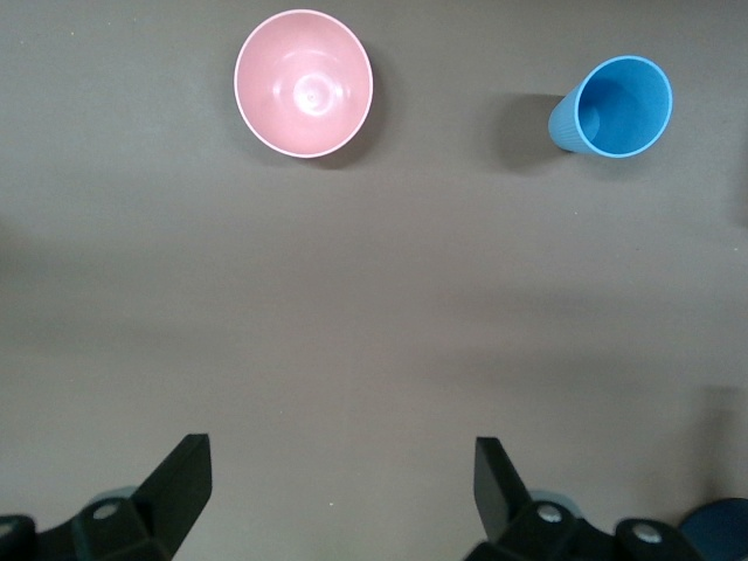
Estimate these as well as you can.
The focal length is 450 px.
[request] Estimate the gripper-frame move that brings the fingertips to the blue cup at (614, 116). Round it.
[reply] right by 25 cm, up by 19 cm, forward by 31 cm
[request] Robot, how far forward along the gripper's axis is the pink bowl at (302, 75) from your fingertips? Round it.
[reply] about 34 cm
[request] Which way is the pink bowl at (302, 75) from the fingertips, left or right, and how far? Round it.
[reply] left by 6 cm
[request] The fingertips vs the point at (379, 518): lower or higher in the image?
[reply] higher
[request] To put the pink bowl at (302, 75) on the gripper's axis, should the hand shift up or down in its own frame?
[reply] up
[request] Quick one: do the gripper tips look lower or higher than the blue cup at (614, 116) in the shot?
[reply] lower
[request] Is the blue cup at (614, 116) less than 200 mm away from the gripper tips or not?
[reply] no
